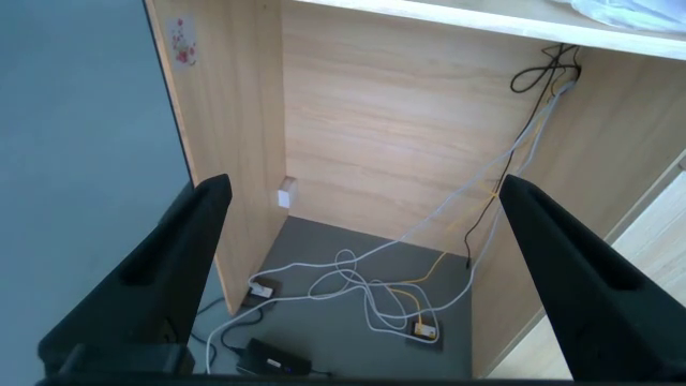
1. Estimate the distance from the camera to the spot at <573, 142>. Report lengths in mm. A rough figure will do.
Approximately 779mm.
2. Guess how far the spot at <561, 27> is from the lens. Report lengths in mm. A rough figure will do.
Approximately 394mm.
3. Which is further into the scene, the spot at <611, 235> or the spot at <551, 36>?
The spot at <611, 235>.
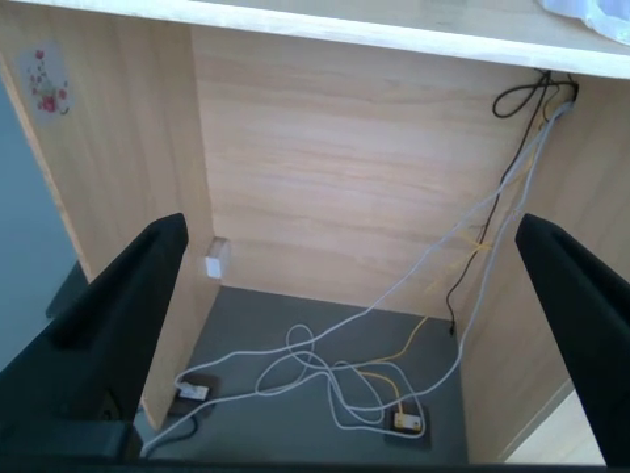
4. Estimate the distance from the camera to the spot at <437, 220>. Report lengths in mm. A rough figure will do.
Approximately 1092mm.
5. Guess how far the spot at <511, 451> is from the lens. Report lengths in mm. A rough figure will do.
Approximately 854mm.
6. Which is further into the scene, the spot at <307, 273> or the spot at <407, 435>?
The spot at <307, 273>.
